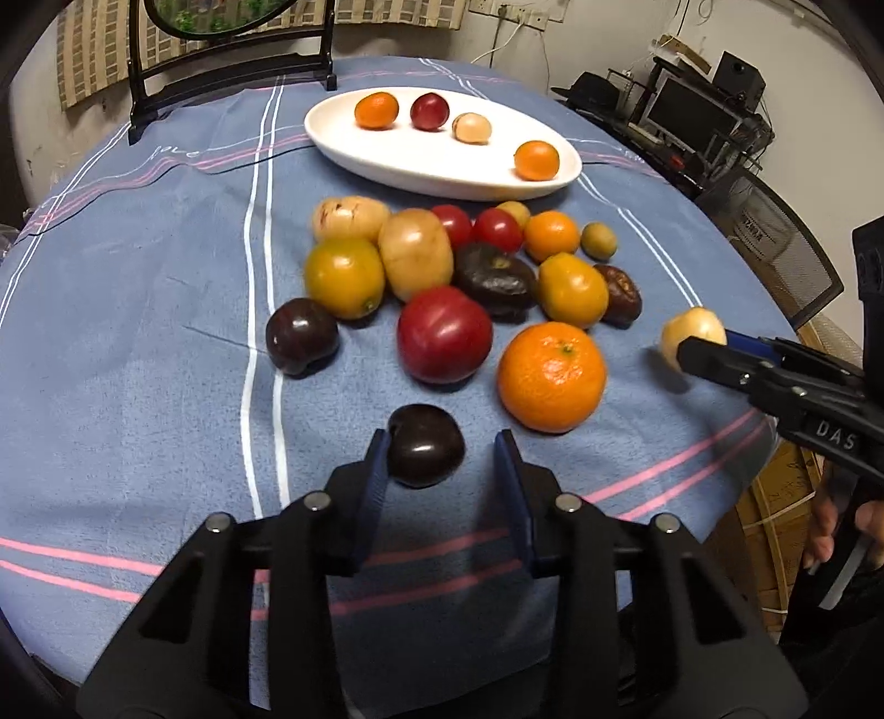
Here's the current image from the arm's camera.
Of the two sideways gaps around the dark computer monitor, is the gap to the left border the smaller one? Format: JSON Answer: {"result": "no"}
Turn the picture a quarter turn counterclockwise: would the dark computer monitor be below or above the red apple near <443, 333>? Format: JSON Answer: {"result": "above"}
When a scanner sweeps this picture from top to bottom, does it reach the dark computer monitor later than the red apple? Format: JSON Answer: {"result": "no"}
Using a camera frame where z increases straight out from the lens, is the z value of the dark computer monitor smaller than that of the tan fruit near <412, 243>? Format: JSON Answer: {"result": "no"}
